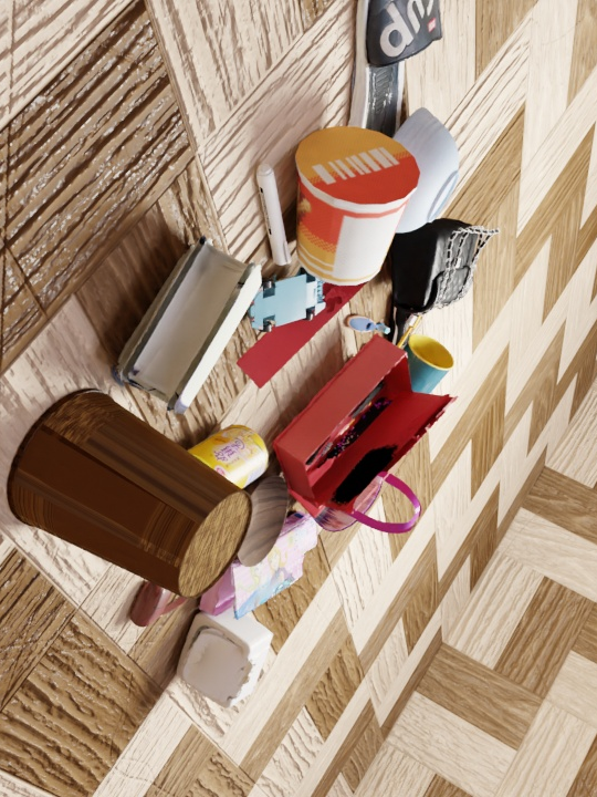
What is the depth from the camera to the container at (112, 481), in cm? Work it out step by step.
Edge pixels: (23, 439), (242, 541)
Actual size across the view ≈ 20.5 cm
Size in pixels = √((242 − 23)² + (541 − 439)²) = 242 px
Focal length ≈ 1010 px
Distance from the camera = focal length × actual size ÷ size in pixels = 1010 × 20.5 ÷ 242 = 85.6 cm
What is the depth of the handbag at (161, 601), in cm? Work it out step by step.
Edge pixels: (139, 586), (181, 605)
Actual size across the view ≈ 5.4 cm
Size in pixels = √((181 − 139)² + (605 − 586)²) = 46 px
Distance from the camera = focal length × actual size ÷ size in pixels = 1010 × 5.4 ÷ 46 = 118.6 cm
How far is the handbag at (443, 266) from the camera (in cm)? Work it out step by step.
Edge pixels: (395, 235), (495, 235)
Actual size across the view ≈ 13.6 cm
Size in pixels = 495 − 395 = 100 px
Distance from the camera = focal length × actual size ÷ size in pixels = 1010 × 13.6 ÷ 100 = 137.4 cm
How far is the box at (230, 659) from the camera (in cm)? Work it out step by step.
Edge pixels: (250, 615), (215, 702)
Actual size across the view ≈ 11.9 cm
Size in pixels = √((250 − 215)² + (702 − 615)²) = 94 px
Distance from the camera = focal length × actual size ÷ size in pixels = 1010 × 11.9 ÷ 94 = 127.9 cm
